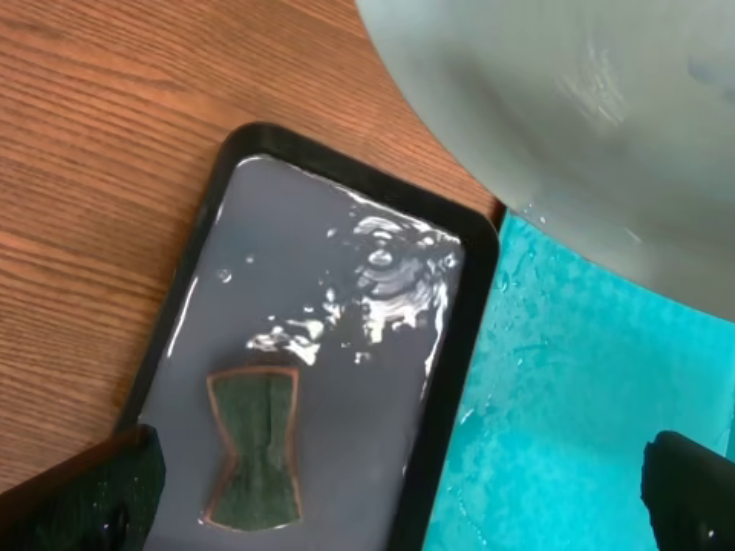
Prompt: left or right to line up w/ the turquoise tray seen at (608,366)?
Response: Right

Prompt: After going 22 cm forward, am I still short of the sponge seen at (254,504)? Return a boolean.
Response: False

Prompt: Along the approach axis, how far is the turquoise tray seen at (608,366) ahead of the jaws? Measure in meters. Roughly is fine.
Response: Around 0.26 m

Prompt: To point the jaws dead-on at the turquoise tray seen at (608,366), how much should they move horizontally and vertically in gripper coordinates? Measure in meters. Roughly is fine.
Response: Right 0.17 m, then down 0.17 m

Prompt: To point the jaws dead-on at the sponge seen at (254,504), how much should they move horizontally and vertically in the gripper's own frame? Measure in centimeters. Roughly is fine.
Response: Left 9 cm, then down 17 cm

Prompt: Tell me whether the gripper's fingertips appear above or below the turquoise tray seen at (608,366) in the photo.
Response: Below

